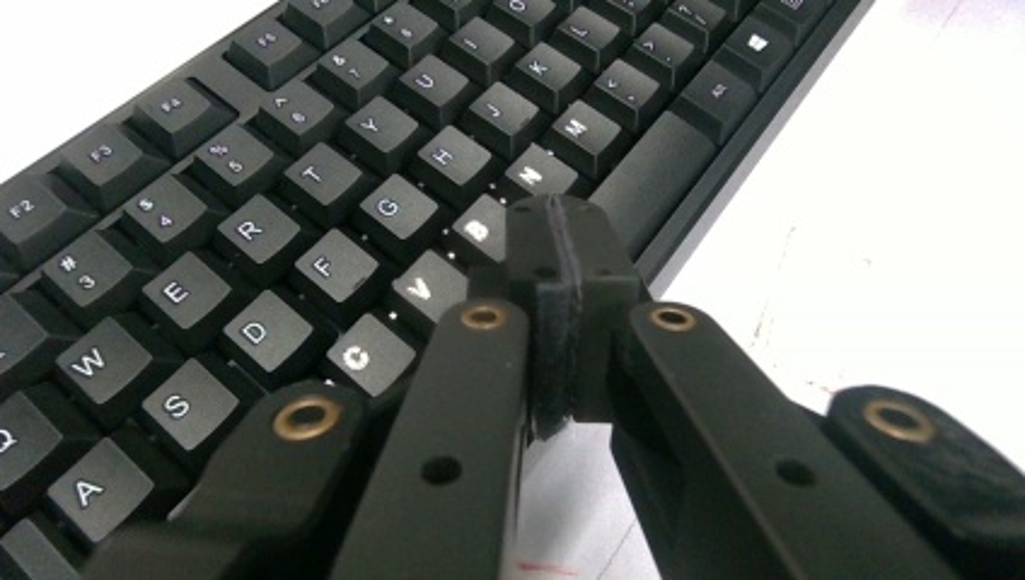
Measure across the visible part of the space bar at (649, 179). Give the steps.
Real size ≈ 1.7 cm
Opposite edges: (625, 159), (679, 204)
Size in pixels = √((679 − 625)² + (204 − 159)²) = 70 px
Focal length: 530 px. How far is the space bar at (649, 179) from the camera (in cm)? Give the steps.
Distance = focal length × real size ÷ size in pixels = 530 × 1.7 ÷ 70 = 12.9 cm
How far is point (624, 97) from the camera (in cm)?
13.3
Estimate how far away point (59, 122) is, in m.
0.145
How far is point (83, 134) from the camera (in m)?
0.123
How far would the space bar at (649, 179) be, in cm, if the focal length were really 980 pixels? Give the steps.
Distance = focal length × real size ÷ size in pixels = 980 × 1.7 ÷ 70 = 23.8 cm
